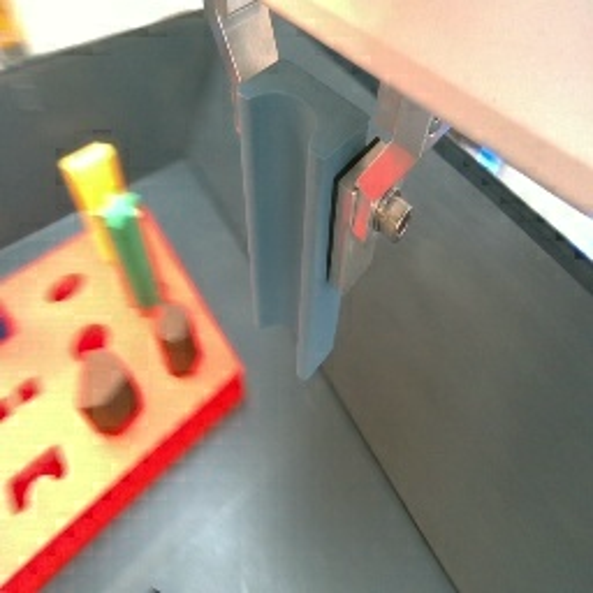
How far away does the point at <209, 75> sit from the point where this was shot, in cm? 54.4
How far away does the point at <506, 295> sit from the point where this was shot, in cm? 30.4
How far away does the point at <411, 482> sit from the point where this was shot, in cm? 34.5
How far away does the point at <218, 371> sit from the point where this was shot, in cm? 35.7
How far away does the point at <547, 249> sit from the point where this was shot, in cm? 29.2
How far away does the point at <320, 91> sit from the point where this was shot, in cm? 11.5
